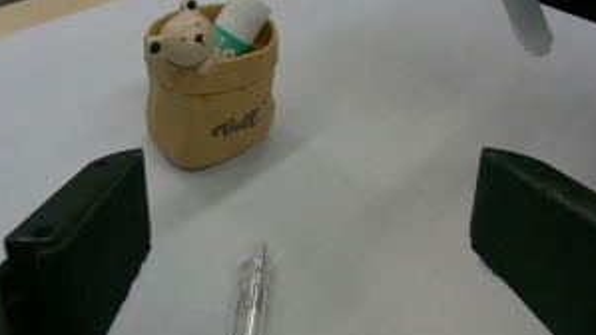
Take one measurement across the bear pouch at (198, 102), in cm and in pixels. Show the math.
Actual size: about 7.9 cm
Edges: (146, 114), (271, 86)
Size in pixels = sqrt((271 - 146)^2 + (114 - 86)^2) = 128 px
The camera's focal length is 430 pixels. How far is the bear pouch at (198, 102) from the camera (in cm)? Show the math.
Depth = focal length * actual size / size in pixels = 430 * 7.9 / 128 = 26.5 cm
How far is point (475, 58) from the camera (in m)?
0.398
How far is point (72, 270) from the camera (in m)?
0.065
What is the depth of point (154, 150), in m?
0.286
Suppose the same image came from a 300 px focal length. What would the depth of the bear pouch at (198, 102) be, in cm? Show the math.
Depth = focal length * actual size / size in pixels = 300 * 7.9 / 128 = 18.5 cm
